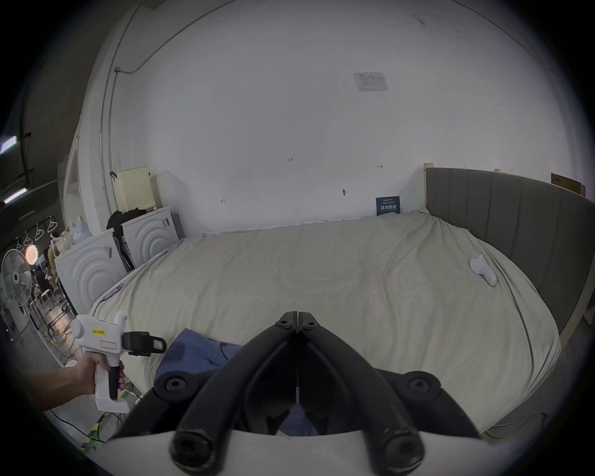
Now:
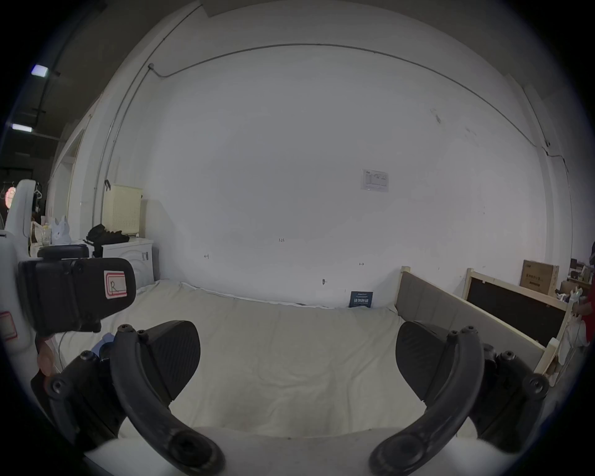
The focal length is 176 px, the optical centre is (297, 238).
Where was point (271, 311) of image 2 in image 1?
[293, 230]
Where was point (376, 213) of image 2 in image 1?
[381, 112]
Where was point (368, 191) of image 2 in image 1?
[367, 92]
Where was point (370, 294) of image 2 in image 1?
[397, 198]
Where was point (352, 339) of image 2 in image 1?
[383, 237]
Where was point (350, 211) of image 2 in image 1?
[354, 114]
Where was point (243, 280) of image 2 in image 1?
[262, 211]
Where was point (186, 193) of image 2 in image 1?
[188, 151]
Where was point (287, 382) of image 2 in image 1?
[311, 283]
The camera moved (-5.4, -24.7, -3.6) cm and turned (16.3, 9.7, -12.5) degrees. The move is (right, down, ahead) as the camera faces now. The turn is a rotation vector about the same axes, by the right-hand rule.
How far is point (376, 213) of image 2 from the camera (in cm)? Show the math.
In image 1: (381, 112)
Lens distortion: too large to triangulate
Depth ≈ 123.3 cm
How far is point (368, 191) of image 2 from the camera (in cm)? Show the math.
In image 1: (367, 92)
Lens distortion: too large to triangulate
Depth ≈ 123.0 cm
